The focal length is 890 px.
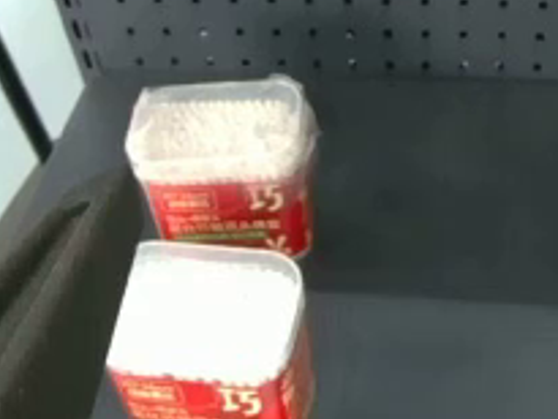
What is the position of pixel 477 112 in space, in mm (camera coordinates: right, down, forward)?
(129, -62, 568)

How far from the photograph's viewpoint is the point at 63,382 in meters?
0.105

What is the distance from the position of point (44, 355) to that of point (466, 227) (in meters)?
0.425

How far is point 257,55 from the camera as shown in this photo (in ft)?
2.037

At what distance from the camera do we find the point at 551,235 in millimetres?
491

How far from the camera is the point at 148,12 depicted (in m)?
0.614

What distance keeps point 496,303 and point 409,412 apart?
0.081 meters

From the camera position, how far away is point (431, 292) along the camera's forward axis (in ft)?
1.558

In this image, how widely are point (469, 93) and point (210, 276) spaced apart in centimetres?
26.4

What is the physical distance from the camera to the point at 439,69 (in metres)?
0.593

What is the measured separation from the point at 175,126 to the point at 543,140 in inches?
8.99

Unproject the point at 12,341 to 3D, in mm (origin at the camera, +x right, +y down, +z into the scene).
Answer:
(-28, 14, 99)

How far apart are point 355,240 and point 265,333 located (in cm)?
14.8

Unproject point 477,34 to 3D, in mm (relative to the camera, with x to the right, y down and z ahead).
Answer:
(130, -114, 570)

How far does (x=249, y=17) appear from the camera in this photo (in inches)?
23.56

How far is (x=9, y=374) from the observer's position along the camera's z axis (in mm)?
93

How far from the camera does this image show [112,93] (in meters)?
0.634
